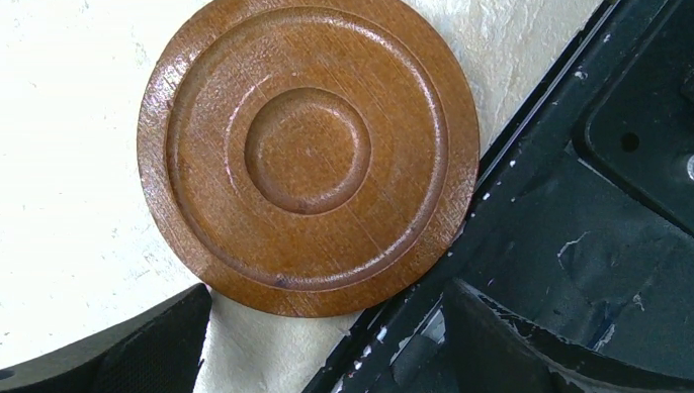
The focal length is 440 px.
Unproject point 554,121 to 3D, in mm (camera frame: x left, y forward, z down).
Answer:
(-70, 145, -25)

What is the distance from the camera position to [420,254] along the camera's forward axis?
0.462 feet

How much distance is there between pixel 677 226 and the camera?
14.1cm

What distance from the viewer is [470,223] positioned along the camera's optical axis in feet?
0.480

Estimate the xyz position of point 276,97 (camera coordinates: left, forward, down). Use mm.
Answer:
(23, 142, -32)

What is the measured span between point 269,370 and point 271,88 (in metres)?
0.097

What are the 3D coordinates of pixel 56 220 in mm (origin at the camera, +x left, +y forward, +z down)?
(102, 152, 9)

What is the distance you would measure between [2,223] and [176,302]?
8.3cm

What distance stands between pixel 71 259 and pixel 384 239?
0.362 ft

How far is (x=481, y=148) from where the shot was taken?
0.149 meters

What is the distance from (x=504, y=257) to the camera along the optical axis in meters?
0.145

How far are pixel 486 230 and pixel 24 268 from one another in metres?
0.162

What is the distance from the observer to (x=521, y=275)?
0.475 feet

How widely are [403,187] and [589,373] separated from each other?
81 mm

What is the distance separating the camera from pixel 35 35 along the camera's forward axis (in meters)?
0.152

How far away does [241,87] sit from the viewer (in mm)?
142

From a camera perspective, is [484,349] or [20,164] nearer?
[484,349]

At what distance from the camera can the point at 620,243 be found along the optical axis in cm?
14.3

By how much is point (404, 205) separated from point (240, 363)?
0.263 ft

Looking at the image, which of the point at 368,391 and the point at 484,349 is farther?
the point at 368,391
